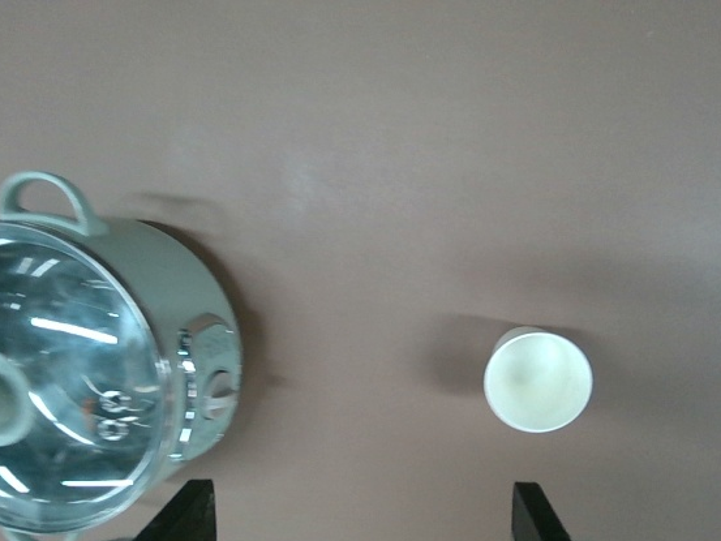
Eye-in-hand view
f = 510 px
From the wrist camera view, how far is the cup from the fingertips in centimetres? 25.8 cm
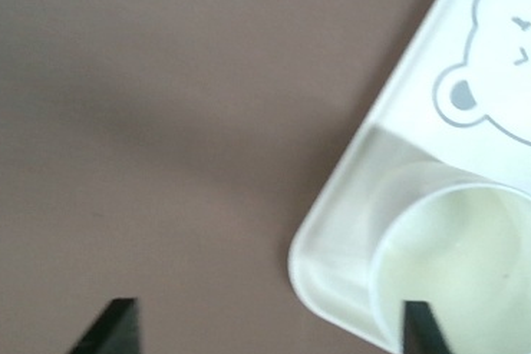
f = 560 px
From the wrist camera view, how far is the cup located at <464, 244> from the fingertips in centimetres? 15.1 cm
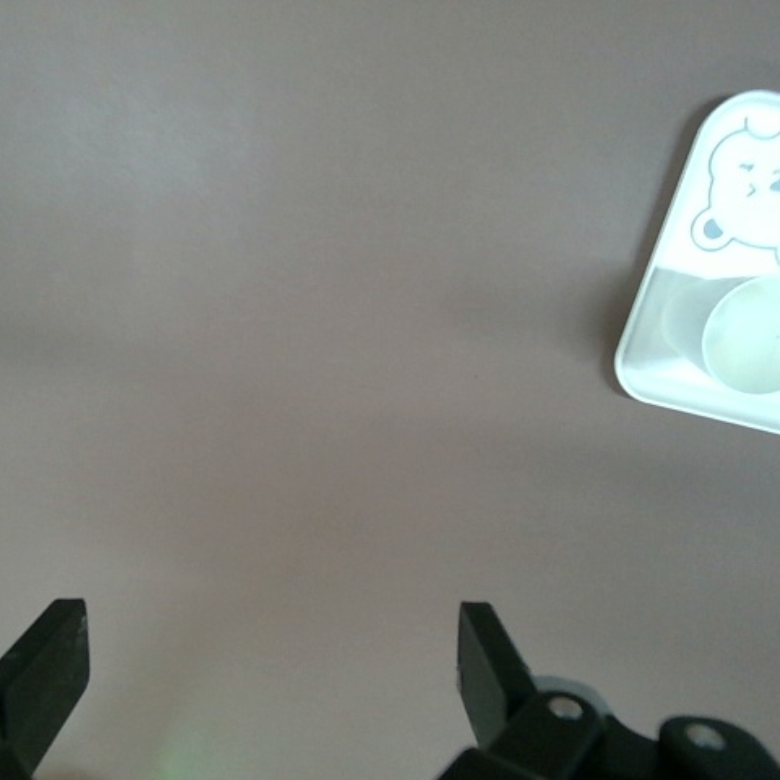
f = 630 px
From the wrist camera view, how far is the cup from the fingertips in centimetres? 40.3 cm
